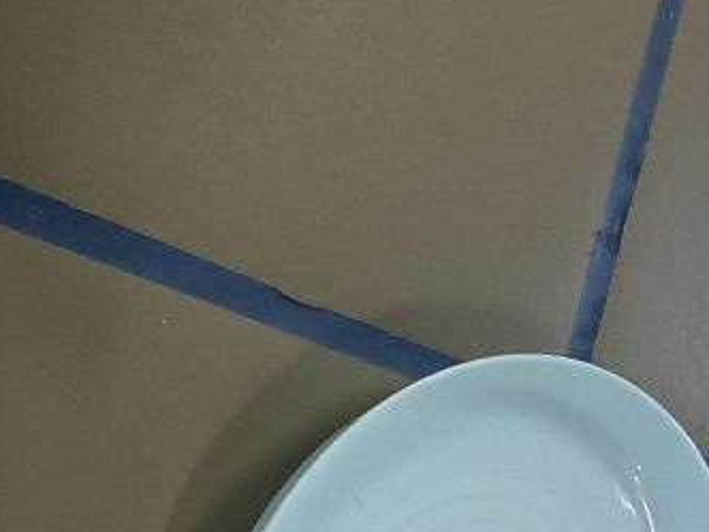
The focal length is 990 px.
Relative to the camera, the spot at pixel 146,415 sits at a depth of 23.2 cm.
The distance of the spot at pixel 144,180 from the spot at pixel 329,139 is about 5.2 cm.
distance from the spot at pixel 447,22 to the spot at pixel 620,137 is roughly 7.0 cm
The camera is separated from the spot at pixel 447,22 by 28.1 cm.
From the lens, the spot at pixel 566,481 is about 29.5 cm away.
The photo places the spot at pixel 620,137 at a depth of 31.5 cm.
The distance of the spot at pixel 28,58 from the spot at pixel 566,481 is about 18.9 cm.
